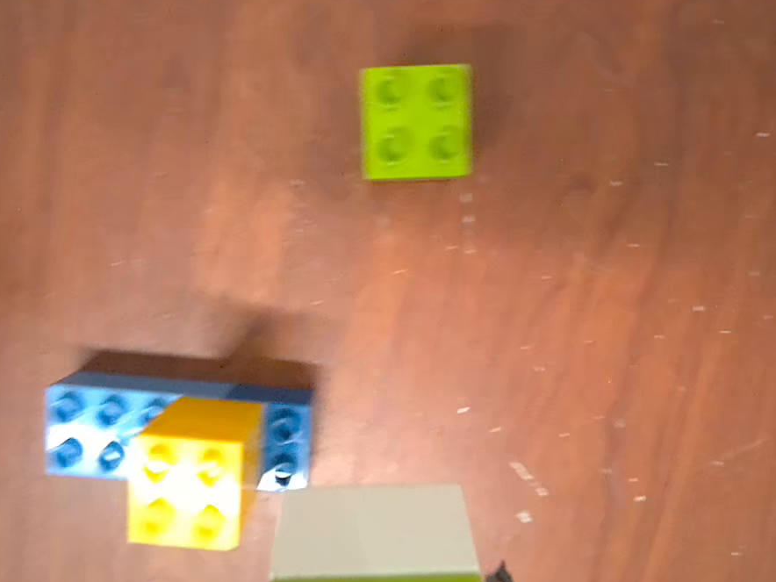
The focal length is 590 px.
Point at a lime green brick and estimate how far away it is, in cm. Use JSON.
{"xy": [418, 102], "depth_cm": 17.8}
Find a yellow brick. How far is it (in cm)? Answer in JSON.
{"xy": [196, 471], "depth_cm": 17.5}
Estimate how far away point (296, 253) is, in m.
0.224
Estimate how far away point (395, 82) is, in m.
0.176
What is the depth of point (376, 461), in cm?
23.4
